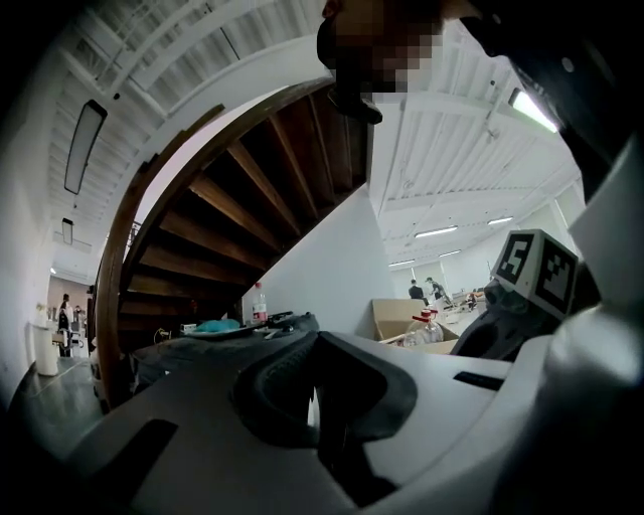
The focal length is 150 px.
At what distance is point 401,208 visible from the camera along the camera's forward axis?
2.295 meters

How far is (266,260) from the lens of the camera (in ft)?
5.575

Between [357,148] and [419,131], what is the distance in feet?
2.339

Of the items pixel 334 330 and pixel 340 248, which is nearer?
pixel 334 330

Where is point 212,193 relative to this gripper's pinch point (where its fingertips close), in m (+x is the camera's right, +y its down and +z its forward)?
(-0.618, -0.423, 0.626)

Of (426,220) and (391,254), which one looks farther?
(391,254)

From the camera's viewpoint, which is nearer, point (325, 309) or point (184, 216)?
point (184, 216)

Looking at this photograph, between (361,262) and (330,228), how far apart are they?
0.512 m

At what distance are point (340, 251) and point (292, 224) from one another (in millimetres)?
592

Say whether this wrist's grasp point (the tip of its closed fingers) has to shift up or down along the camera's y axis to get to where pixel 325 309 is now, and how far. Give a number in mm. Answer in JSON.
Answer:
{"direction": "down", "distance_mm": 489}

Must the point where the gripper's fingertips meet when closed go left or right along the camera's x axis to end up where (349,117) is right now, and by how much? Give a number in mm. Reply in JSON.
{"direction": "right", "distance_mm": 248}

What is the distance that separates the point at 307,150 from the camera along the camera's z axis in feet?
3.227

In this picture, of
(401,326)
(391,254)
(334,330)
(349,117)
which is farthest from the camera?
(391,254)

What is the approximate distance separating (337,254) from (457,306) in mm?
5827

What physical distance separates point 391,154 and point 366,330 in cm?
174.5

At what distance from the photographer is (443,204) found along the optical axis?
7.435 ft

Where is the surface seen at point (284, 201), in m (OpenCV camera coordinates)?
(-0.308, -0.502, 1.302)

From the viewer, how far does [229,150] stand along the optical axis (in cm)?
59.8

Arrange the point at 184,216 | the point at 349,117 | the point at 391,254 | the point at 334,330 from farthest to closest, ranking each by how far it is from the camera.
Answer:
1. the point at 391,254
2. the point at 334,330
3. the point at 349,117
4. the point at 184,216

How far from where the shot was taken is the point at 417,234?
329.6 centimetres

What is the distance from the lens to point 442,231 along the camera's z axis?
3053mm

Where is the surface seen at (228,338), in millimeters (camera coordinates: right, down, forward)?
(-314, 285, 450)

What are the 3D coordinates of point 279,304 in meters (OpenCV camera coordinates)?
(-0.436, 0.523, 1.617)

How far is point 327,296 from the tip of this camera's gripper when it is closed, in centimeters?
149.2

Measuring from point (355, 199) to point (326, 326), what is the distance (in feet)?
4.935

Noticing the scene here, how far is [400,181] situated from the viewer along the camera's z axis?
6.210 ft

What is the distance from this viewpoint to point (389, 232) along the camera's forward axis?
11.618 feet
